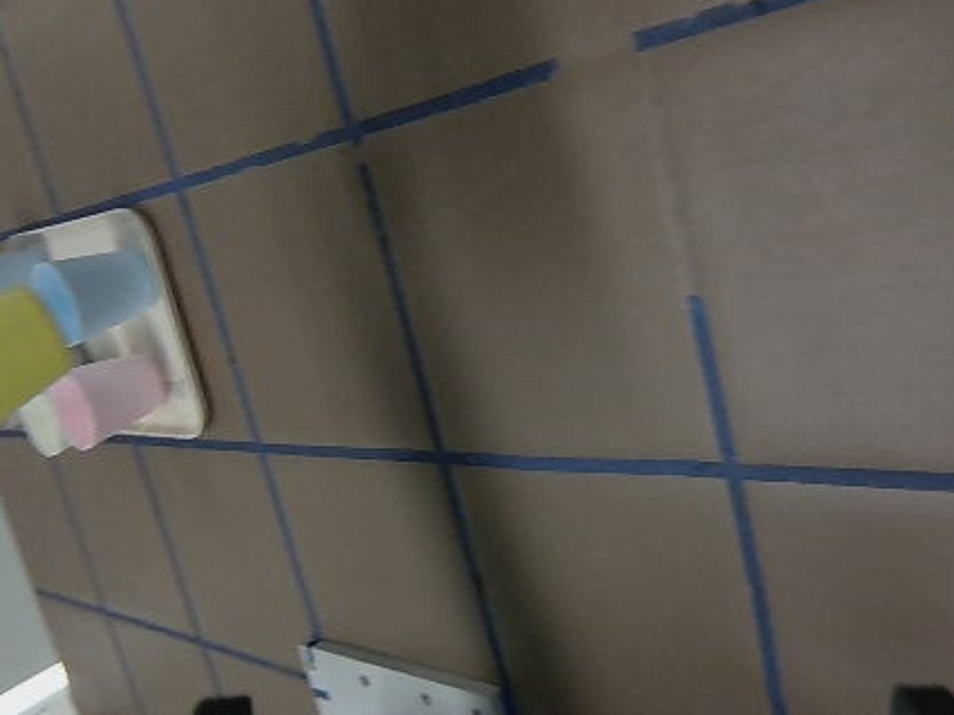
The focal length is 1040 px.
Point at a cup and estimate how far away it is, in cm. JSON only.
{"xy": [97, 292], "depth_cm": 89.8}
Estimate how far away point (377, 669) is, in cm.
88.9
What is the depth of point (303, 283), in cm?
79.7
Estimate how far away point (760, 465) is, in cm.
56.8
